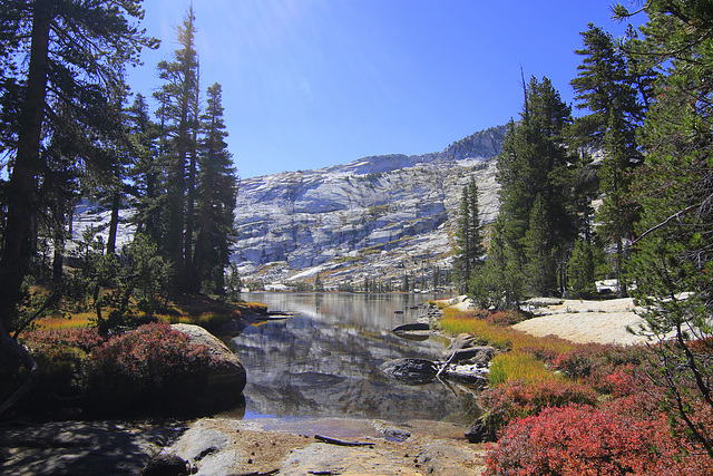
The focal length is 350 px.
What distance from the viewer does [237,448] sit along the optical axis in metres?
7.64

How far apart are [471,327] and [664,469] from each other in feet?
76.0

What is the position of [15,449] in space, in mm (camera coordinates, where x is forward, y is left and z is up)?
(6312, 6142, -3808)

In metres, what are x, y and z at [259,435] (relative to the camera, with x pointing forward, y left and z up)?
(8.79, 2.44, -4.94)

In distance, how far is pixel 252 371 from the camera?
16484 mm

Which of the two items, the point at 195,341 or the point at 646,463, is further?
the point at 195,341

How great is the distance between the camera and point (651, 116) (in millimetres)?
10312

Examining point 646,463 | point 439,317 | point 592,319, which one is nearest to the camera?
point 646,463

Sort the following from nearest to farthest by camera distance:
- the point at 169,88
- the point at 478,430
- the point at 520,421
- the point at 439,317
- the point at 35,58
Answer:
the point at 520,421
the point at 478,430
the point at 35,58
the point at 169,88
the point at 439,317

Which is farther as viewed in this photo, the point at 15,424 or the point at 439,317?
the point at 439,317

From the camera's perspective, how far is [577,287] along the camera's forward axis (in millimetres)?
29359

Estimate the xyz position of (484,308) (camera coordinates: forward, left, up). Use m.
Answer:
(33.66, -12.23, -6.73)

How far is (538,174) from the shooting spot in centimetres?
3703

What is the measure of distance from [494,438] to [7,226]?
14.5 m

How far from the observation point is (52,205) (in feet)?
36.1

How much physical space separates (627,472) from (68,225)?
17.0 meters

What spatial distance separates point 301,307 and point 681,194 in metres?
60.3

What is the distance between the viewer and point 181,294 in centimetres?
2962

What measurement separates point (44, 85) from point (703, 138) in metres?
16.9

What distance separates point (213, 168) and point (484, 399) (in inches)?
1353

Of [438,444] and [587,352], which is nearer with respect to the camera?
[438,444]

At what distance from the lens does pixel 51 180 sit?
10820mm

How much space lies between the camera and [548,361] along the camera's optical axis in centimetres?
1449
